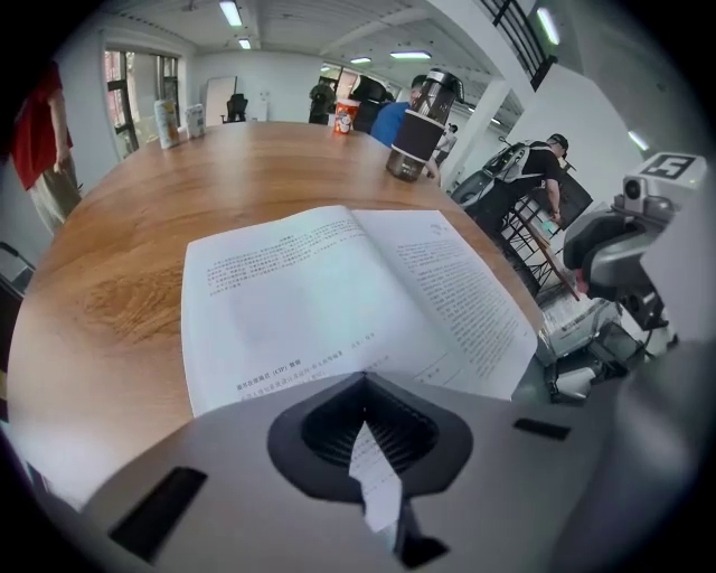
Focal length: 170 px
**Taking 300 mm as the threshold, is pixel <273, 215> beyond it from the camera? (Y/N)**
N

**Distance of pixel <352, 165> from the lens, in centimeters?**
It's 32.7 cm away.

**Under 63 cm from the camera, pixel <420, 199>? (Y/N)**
Y

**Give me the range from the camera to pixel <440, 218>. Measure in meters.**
The camera is 0.269 m from pixel <440, 218>.

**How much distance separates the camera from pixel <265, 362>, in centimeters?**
The depth is 9.3 cm.

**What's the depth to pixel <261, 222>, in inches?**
6.1 in, roughly.

